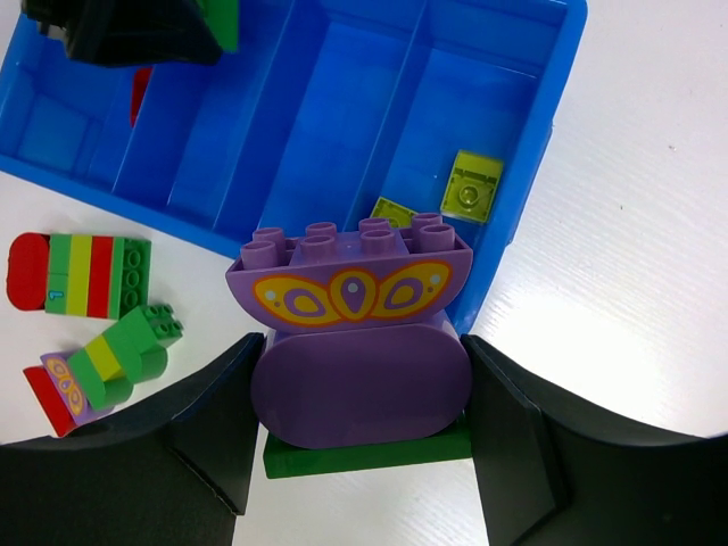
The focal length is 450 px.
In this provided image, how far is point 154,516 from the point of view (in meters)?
0.067

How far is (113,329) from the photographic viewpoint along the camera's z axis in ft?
1.105

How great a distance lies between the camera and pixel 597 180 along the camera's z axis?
0.305 meters

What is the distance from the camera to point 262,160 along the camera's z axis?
317 millimetres

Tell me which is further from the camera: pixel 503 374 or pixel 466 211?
pixel 466 211

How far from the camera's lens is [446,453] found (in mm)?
130

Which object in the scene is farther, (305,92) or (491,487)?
(305,92)

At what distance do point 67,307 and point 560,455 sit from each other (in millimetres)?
383

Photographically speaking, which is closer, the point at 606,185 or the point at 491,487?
the point at 491,487

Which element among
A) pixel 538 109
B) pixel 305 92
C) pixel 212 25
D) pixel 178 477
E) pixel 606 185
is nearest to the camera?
pixel 178 477

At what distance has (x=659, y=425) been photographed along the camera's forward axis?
295mm

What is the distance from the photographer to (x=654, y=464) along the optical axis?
47 mm

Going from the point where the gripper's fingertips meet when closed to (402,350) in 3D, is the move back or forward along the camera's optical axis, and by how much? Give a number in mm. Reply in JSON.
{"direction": "back", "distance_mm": 28}

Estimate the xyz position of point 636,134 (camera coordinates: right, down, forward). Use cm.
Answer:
(18.0, -9.8, 30.1)

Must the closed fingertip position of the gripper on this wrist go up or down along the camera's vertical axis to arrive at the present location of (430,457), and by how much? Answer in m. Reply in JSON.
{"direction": "down", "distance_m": 0.031}

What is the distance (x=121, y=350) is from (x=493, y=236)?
282 mm

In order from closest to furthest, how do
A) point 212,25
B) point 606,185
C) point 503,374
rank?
point 503,374 → point 212,25 → point 606,185

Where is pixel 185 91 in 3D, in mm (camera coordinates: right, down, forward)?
(-141, -142, 337)

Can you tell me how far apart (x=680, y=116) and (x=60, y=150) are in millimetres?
453

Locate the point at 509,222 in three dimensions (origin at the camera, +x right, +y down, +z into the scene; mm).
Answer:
(73, -30, 238)

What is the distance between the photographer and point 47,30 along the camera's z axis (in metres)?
0.210

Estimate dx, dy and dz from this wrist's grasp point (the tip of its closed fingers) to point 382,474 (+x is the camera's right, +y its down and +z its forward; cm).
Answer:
(1.0, 12.3, 17.9)

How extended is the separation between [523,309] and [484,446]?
0.212 m

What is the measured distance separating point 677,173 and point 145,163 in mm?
370

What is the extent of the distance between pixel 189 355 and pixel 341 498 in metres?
0.163

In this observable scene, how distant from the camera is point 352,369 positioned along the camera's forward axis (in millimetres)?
121

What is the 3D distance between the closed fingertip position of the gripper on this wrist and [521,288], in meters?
0.197
